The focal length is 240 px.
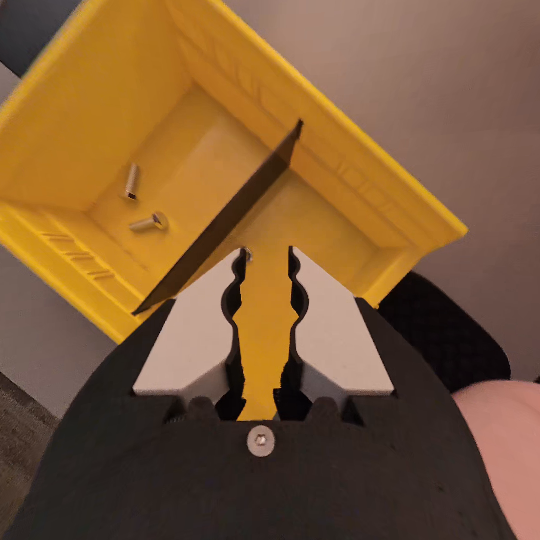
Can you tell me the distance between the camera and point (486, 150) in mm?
254

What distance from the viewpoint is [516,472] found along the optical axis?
18.5cm

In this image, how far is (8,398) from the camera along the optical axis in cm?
105.0

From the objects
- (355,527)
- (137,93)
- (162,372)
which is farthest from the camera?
(137,93)

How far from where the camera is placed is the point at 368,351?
7.3 cm

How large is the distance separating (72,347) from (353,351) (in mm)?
324

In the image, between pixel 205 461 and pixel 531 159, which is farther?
pixel 531 159

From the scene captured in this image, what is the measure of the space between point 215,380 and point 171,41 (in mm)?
274

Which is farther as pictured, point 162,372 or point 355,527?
point 162,372

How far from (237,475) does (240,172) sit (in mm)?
256

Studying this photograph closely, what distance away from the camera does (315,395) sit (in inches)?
2.79

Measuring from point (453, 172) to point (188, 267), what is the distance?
11.30 inches

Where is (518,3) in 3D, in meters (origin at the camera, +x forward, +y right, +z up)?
(0.246, 0.248, 0.266)

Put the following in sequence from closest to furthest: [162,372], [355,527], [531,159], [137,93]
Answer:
[355,527], [162,372], [137,93], [531,159]

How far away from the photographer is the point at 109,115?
0.21 m

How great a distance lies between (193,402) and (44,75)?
229 mm

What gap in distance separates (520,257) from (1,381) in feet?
5.62

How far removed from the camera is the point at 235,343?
0.250 feet

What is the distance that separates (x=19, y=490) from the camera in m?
1.09

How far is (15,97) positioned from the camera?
0.16 meters

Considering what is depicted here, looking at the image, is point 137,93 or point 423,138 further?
point 423,138

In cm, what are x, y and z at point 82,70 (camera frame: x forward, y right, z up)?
(17.3, -13.3, 14.2)

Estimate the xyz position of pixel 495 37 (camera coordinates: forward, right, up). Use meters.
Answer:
(0.248, 0.228, 0.235)
